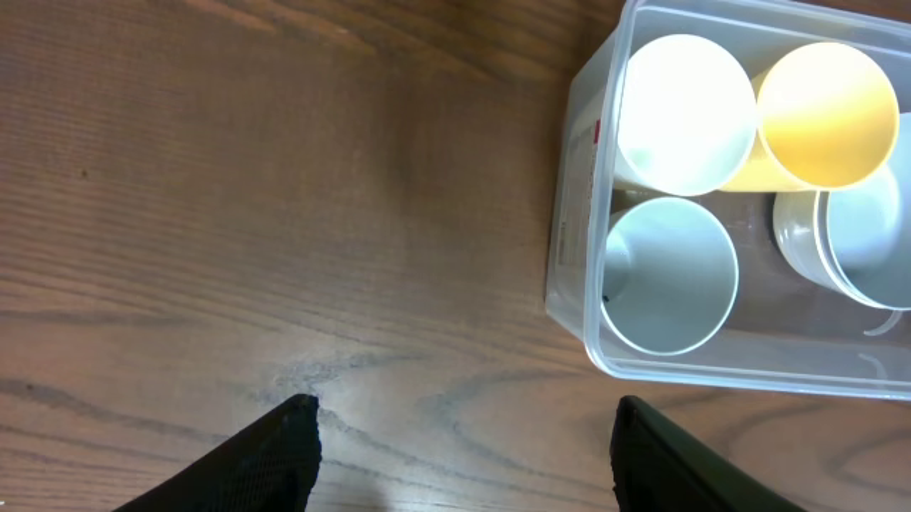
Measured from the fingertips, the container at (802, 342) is 13.8 in away.
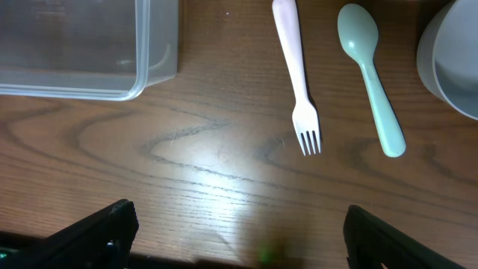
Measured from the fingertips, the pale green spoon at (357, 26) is 8.5 in away.
